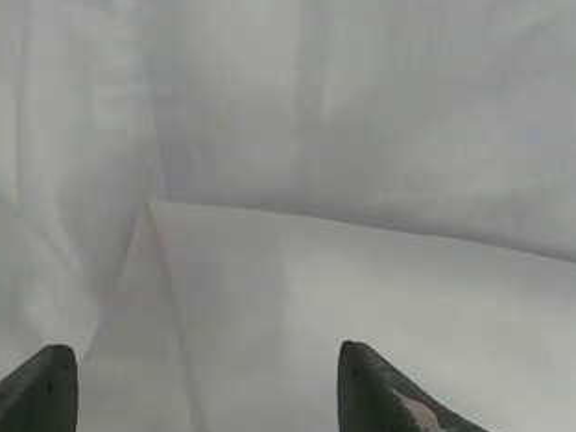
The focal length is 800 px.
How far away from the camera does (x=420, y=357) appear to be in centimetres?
20.6

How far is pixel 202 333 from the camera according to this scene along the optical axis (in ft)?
0.650

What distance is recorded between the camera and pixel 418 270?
0.687ft

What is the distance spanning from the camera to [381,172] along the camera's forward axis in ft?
0.710

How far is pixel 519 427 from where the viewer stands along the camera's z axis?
0.683 ft

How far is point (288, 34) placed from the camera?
8.19 inches

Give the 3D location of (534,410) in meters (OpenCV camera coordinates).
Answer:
(0.063, 0.050, 0.209)

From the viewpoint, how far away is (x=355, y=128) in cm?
21.4

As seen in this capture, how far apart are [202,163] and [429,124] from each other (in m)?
0.060

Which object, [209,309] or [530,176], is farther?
[530,176]

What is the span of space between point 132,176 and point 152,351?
47mm

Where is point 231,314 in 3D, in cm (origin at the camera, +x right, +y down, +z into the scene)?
(-1.4, 2.5, 19.8)

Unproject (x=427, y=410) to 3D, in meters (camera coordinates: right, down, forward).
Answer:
(0.019, 0.026, 0.108)

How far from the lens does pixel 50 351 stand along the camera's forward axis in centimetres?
13.4

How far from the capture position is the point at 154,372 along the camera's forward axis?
0.658 feet

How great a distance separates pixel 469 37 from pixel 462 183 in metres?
0.038

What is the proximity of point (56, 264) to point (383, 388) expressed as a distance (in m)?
0.121

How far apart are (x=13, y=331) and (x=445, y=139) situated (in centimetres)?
12.8

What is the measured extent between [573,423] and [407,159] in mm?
81
